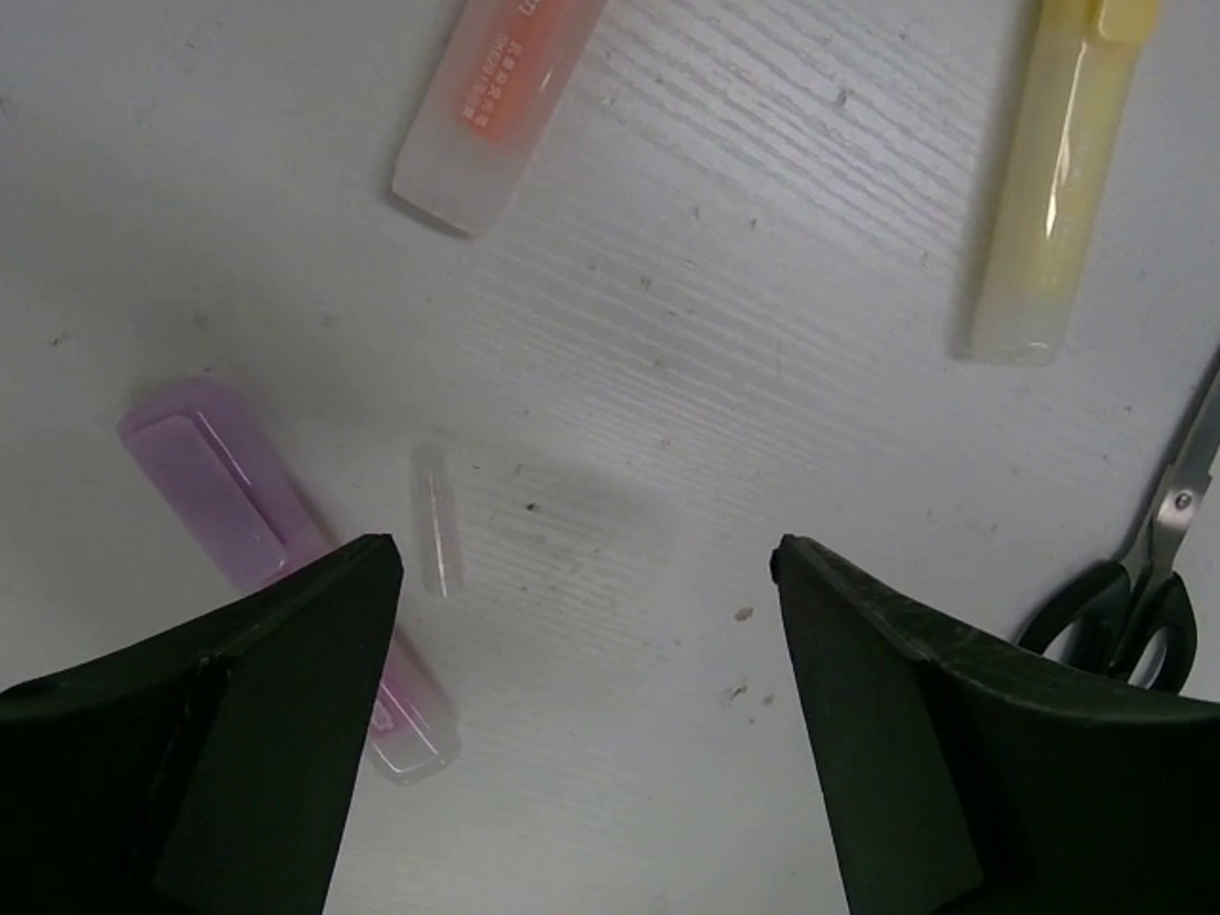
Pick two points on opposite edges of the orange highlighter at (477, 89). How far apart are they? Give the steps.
Real span ≈ 2.4 cm
Opposite edges: (437, 69), (546, 123)
Apparent span = √((546 − 437)² + (123 − 69)²) = 122 px
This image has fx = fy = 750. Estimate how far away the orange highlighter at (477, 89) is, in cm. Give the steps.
Depth = focal length × real span / apparent span = 750 × 2.4 / 122 = 14.8 cm
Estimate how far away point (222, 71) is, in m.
0.15
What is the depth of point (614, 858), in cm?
23.7
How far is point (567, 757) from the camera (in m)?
0.22
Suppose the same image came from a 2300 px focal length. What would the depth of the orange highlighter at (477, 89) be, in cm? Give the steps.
Depth = focal length × real span / apparent span = 2300 × 2.4 / 122 = 45.2 cm
